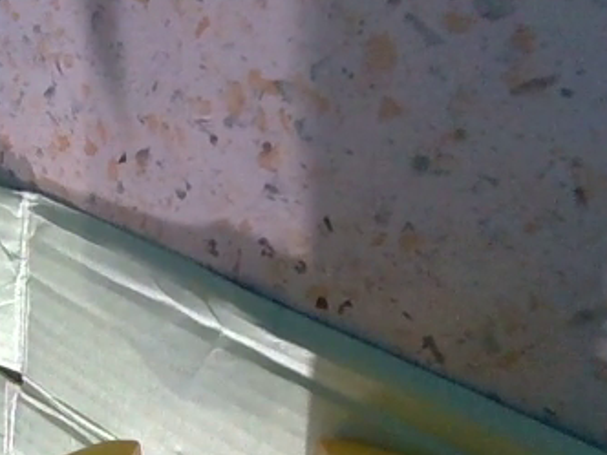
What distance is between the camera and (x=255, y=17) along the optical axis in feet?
0.283

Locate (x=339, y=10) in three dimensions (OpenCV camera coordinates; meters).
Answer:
(0.004, -0.024, 0.081)

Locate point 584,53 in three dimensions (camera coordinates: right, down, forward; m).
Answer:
(0.026, -0.016, 0.070)

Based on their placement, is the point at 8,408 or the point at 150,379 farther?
the point at 8,408

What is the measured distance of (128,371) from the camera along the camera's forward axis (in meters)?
0.109

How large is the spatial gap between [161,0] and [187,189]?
25mm

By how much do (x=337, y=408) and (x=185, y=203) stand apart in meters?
0.034

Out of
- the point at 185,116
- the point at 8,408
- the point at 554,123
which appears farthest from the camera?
the point at 8,408

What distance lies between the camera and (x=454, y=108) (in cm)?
7.7

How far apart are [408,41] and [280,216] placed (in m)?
0.027

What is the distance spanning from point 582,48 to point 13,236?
89 millimetres

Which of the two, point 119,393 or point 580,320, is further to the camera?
point 119,393

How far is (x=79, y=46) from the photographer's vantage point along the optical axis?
102 millimetres

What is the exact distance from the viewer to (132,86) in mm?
99

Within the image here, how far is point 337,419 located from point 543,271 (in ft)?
0.104

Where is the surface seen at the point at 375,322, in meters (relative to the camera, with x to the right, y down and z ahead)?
(0.008, 0.011, 0.088)

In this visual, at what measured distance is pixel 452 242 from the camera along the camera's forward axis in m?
0.081

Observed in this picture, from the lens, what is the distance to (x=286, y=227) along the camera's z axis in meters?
0.091

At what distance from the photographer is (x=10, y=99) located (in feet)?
0.369

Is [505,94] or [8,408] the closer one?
[505,94]

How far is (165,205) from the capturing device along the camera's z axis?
0.101 m

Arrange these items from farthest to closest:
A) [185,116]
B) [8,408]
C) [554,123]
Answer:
[8,408], [185,116], [554,123]
